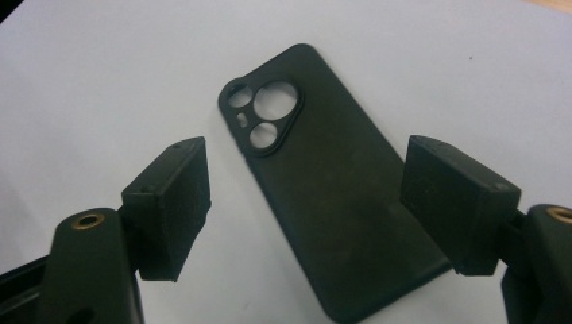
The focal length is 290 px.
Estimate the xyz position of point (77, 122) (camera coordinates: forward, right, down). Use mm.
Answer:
(244, -174, -33)

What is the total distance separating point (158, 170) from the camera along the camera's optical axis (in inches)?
3.13

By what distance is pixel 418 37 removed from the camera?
195 millimetres

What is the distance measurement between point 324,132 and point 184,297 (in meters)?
0.13

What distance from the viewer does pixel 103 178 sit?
21.7 centimetres

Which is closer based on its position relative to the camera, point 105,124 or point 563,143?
point 563,143

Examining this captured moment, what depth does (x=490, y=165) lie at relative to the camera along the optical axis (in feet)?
0.52

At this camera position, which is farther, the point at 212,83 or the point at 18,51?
the point at 18,51

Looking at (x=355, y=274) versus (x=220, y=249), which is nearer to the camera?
(x=355, y=274)

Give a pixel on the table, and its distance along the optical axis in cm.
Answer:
(101, 74), 25.6 cm

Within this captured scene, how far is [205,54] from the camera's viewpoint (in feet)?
0.77

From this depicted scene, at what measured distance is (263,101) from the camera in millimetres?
201

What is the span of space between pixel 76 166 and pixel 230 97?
136mm

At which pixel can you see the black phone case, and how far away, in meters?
(331,196), 0.163 meters

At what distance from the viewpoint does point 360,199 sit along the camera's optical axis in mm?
158

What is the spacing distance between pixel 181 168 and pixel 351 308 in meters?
0.11

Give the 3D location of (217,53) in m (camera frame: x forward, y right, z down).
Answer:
(0.232, -0.054, -0.086)

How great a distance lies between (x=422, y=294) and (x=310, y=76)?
0.14m

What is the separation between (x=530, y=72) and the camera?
0.17 metres
